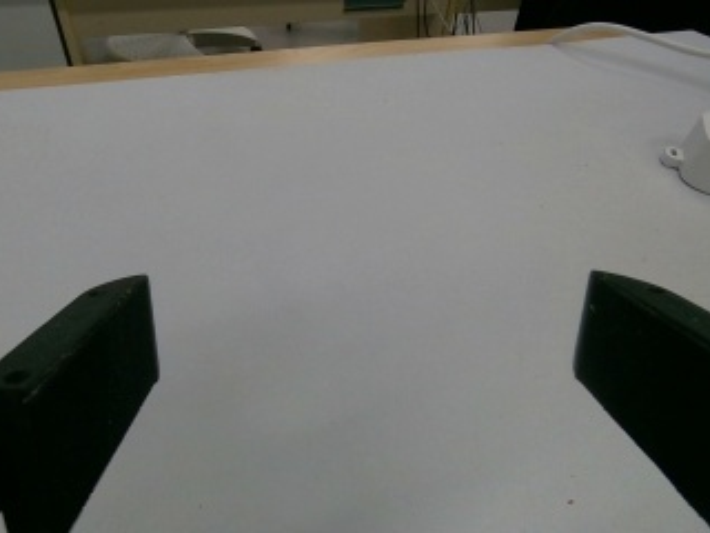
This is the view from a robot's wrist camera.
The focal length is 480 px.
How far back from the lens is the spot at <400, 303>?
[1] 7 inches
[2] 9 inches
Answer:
2
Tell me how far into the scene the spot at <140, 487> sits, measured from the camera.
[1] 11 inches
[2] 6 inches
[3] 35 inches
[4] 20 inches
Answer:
2
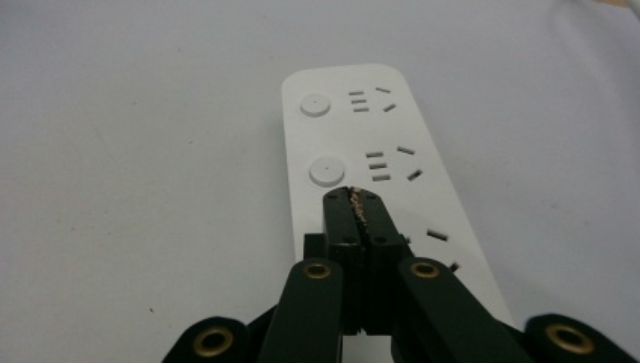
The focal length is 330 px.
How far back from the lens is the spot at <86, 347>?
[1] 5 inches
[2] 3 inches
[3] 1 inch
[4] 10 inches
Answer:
1
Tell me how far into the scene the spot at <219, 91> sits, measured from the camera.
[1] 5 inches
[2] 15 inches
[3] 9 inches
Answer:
3
